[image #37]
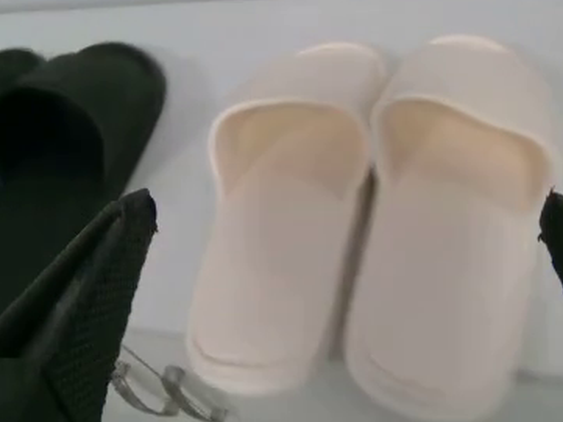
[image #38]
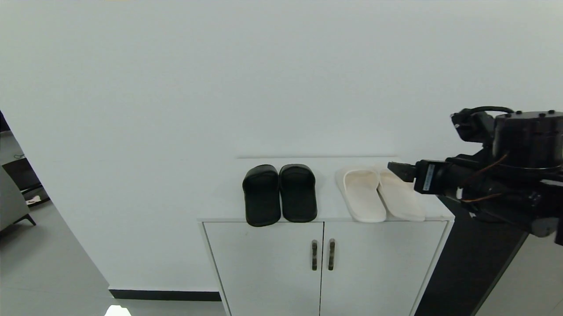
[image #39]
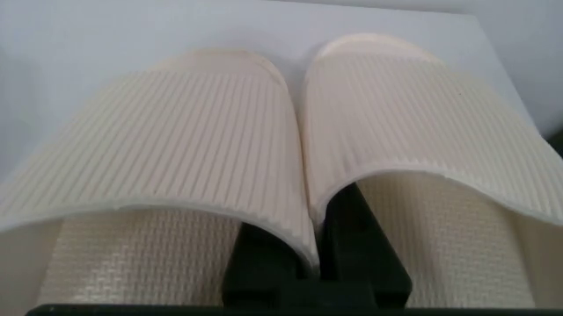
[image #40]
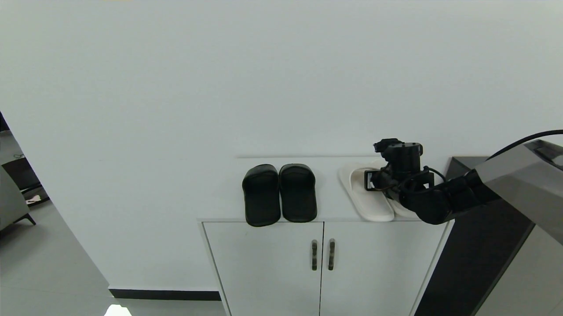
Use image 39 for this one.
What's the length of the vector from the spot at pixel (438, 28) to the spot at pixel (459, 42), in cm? 1.9 centimetres
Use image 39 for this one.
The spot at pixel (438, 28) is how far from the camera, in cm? 21.9 centimetres
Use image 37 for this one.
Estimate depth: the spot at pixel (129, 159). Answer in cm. 36.8 centimetres
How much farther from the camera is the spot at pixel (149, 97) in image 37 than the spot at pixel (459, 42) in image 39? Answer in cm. 17.5 centimetres
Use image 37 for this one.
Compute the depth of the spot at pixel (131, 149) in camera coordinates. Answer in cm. 37.1 centimetres
